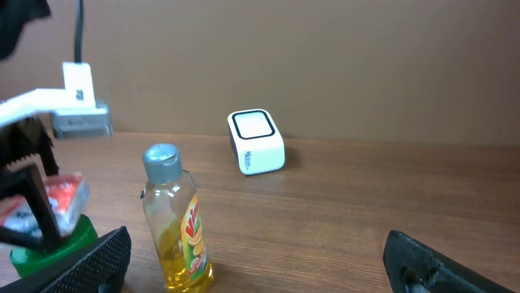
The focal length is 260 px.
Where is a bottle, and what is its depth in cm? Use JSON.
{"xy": [171, 200], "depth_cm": 22.6}
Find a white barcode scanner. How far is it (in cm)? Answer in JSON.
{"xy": [257, 141], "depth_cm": 48.3}
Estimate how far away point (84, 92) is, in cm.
21.5
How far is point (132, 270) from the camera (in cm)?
31.1
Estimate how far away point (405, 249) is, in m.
0.082
